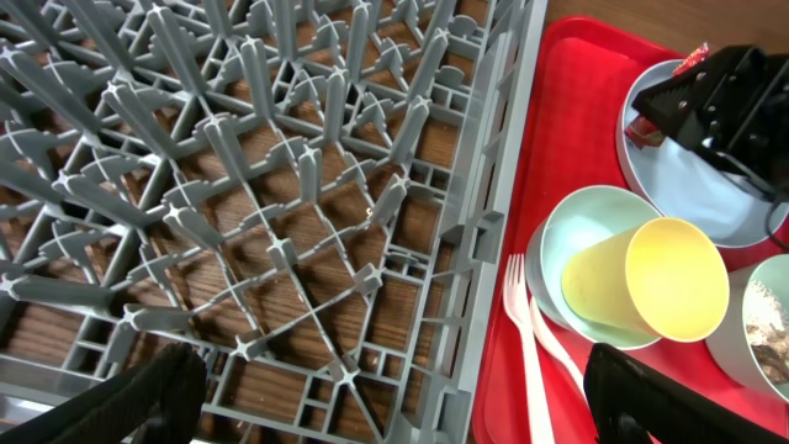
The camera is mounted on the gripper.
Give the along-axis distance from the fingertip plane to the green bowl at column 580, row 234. 0.227 meters
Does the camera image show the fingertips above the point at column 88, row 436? Yes
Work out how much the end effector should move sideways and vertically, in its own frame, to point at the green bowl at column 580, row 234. Right: 0.156 meters, down: 0.084 meters
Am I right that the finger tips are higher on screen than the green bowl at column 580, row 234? No
